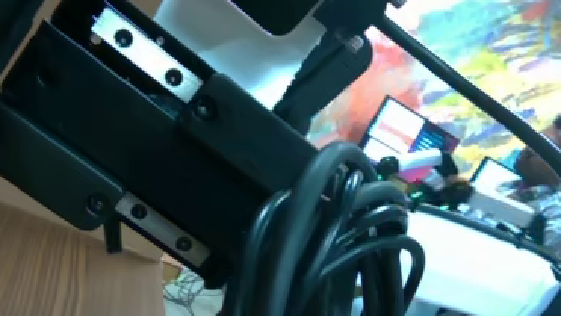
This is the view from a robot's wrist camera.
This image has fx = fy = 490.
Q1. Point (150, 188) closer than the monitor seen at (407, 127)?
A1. yep

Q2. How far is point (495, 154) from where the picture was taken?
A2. 3.00m

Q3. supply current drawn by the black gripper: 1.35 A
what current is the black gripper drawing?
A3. 1.35 A

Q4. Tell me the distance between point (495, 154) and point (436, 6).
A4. 0.97m

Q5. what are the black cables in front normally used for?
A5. carrying power or data

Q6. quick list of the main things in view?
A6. black gripper, black cables, screens, colorful wall art, white table, wood surface

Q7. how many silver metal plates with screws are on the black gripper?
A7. two

